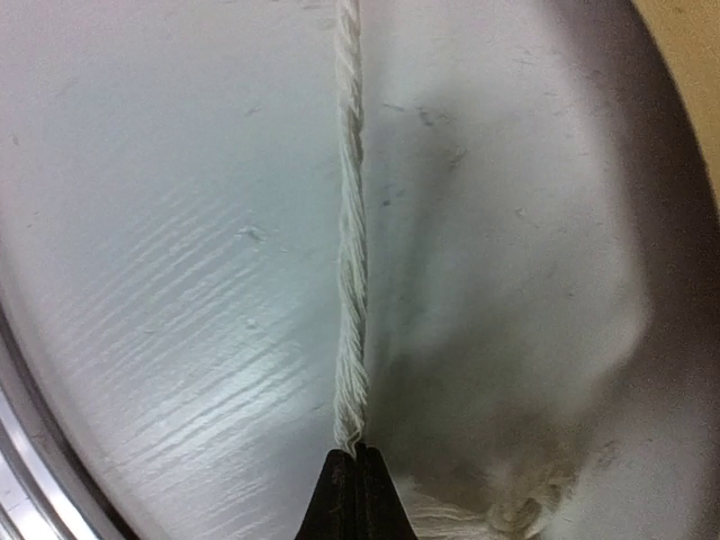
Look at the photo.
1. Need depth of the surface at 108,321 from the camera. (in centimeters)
9.6 cm
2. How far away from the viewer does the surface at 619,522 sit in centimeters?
9.6 cm
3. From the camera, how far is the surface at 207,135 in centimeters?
10.0 cm
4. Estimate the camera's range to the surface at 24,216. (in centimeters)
9.8 cm
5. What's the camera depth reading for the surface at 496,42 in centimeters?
10.4 cm
